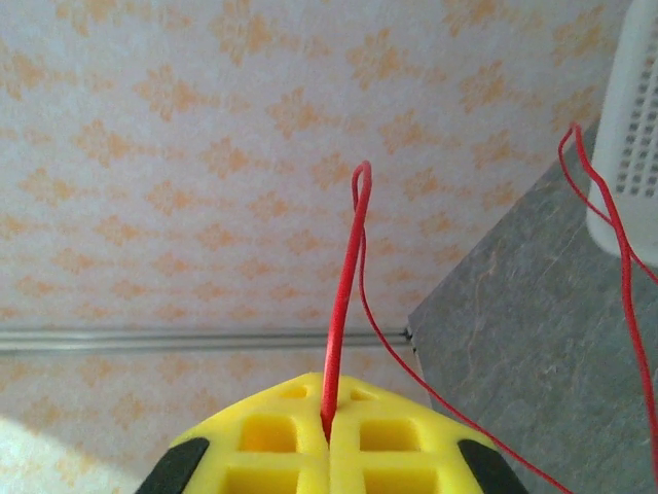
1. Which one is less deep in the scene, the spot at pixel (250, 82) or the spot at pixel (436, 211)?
I'd say the spot at pixel (250, 82).
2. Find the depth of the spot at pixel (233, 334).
Roughly 76.6 cm.
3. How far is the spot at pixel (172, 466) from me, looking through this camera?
I'd estimate 5.7 cm.
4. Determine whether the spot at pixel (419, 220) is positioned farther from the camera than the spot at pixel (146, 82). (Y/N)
Y
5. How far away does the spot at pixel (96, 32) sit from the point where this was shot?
Roughly 32.1 cm.
